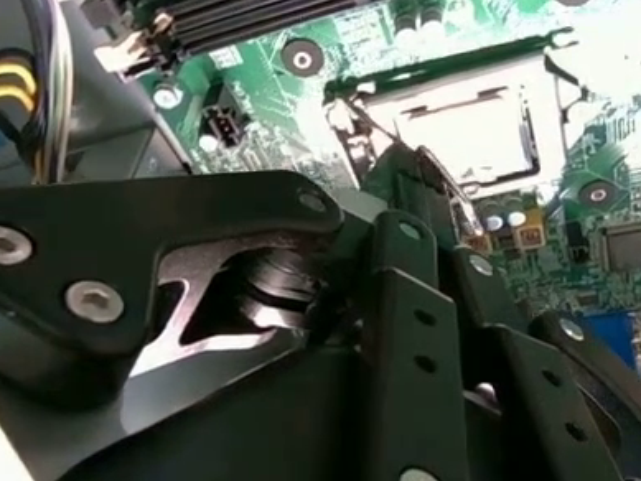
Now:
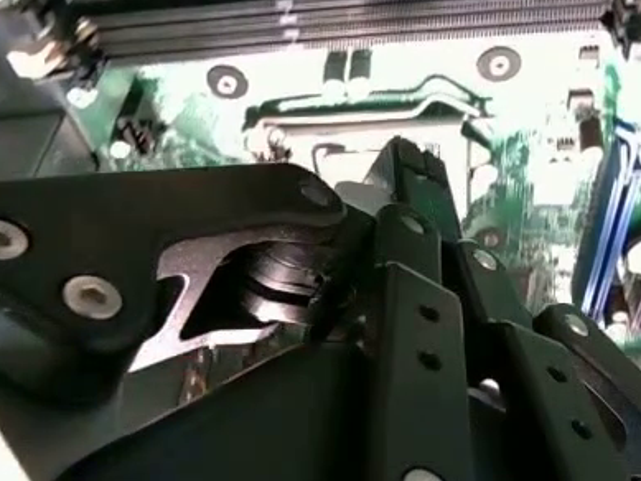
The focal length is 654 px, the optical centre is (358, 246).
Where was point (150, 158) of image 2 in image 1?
[237, 150]
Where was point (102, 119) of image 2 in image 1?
[189, 116]
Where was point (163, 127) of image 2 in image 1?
[247, 117]
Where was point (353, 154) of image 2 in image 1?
[436, 112]
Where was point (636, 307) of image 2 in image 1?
out of view
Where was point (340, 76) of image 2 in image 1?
[412, 24]
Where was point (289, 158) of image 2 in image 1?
[373, 129]
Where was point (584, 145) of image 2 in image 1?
out of view
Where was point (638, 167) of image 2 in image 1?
out of view
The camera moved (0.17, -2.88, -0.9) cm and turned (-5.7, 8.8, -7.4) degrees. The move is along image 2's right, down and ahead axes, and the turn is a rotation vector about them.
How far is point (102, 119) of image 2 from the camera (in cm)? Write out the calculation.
Same point in image 1: (189, 116)
Lens distortion: small
Without the rotation = (189, 116) rotated by (5.7, -8.8, 7.4) degrees = (95, 8)
Parallax in y = 8 − 119 = -111 px
Pixels from centre = 8 − 246 = -238 px
Depth = (focal length × move down − pixels from centre × move ahead) ÷ parallax = (654 × (-2.88) − (-238) × (-0.9)) ÷ (-111) = (-1883.52 − 214.2) ÷ (-111) = -2097.72 ÷ (-111) = 18.9 cm
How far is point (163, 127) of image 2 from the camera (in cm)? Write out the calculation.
Same point in image 1: (247, 117)
Lens distortion: small
Without the rotation = (247, 117) rotated by (5.7, -8.8, 7.4) degrees = (159, 21)
Parallax in y = 21 − 127 = -106 px
Pixels from centre = 21 − 246 = -225 px
Depth = (focal length × move down − pixels from centre × move ahead) ÷ parallax = (654 × (-2.88) − (-225) × (-0.9)) ÷ (-106) = (-1883.52 − 202.5) ÷ (-106) = -2086.02 ÷ (-106) = 19.7 cm
